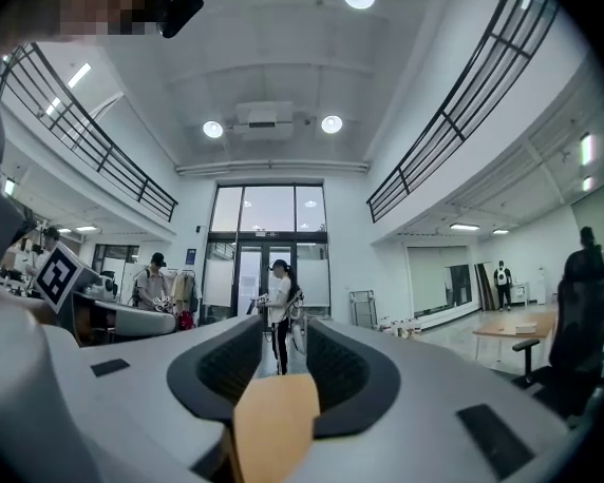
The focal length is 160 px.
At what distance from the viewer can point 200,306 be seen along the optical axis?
3.448 m

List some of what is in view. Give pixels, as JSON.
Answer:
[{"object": "glass doors", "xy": [252, 252]}]

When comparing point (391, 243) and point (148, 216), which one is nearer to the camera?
point (148, 216)

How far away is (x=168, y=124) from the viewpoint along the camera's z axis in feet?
9.813

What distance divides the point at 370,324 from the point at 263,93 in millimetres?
6170

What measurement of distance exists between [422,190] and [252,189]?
426.5 cm

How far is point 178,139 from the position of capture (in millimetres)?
3596

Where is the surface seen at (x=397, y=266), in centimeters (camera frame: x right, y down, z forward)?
(258.8, 66.5, 400.5)

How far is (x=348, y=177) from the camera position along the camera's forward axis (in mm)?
4629

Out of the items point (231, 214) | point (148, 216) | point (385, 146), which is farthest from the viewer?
point (231, 214)

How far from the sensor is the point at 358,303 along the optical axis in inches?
141.08

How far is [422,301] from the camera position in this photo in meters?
3.902

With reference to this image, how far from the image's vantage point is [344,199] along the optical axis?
442.4 cm

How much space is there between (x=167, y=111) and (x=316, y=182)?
483.6 centimetres

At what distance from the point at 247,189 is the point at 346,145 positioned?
3483 millimetres

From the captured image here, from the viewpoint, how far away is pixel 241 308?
360.4cm

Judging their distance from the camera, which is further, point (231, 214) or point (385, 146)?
point (231, 214)

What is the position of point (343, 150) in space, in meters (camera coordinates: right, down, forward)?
(1.412, -2.988, 4.791)
